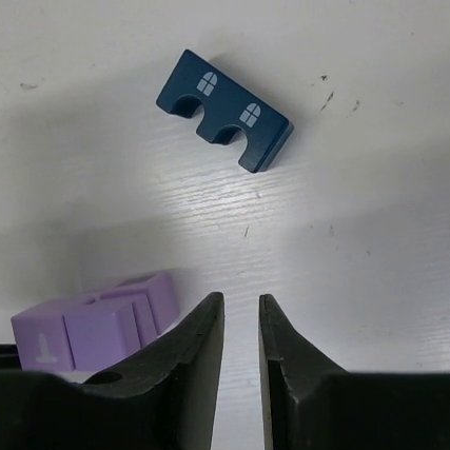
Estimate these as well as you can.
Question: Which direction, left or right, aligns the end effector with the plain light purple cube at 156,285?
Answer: Easy: left.

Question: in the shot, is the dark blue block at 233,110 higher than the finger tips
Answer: Yep.

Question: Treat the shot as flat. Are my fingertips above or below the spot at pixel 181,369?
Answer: In the shot, the fingertips are above the spot at pixel 181,369.

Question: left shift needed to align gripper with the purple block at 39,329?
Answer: yep

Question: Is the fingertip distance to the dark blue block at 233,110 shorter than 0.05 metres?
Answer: nope

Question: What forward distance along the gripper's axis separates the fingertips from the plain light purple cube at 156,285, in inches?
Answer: 2.0 inches along the approach axis.

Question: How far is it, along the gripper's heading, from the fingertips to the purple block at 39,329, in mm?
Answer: Estimated 17 millimetres.

